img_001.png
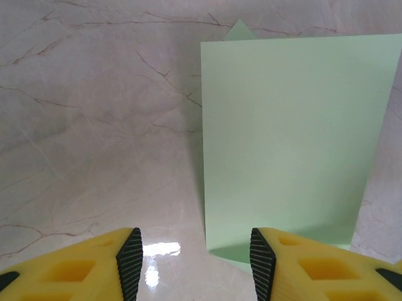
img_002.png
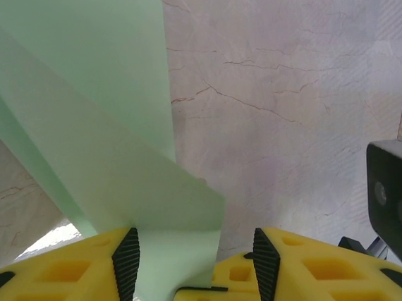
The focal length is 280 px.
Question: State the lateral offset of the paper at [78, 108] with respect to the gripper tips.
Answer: About 4.1 centimeters to the left, I think.

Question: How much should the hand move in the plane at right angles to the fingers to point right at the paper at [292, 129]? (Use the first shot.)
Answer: Correction is 4.7 centimeters to the right and 1.8 centimeters up.

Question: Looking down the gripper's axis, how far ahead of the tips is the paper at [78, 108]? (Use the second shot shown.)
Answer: That'd be 2.2 centimeters.

